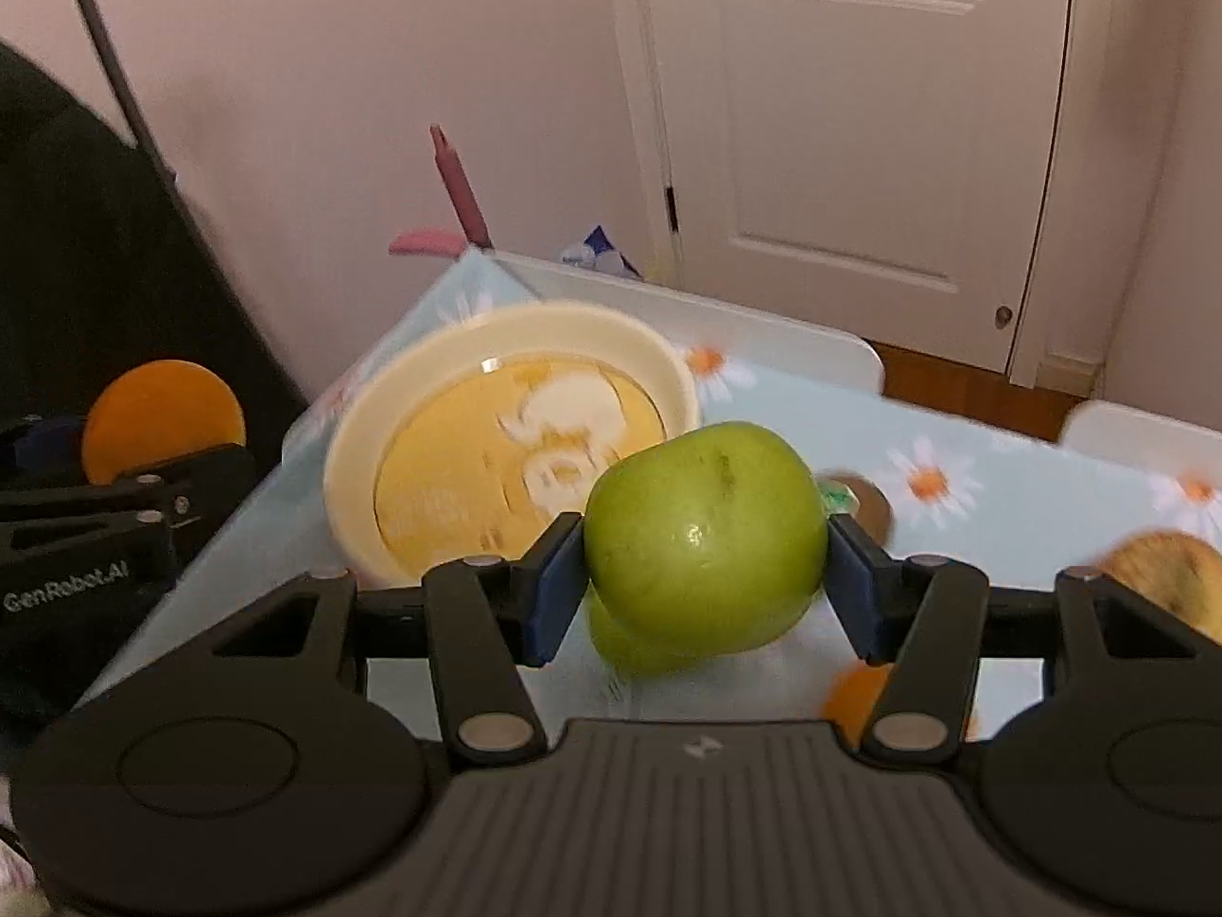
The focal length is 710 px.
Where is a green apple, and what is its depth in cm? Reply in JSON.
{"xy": [708, 528], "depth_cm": 11.5}
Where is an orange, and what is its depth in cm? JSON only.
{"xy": [167, 408], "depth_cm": 17.2}
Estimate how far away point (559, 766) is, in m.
0.052
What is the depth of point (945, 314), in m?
1.367
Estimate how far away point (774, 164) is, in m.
1.324
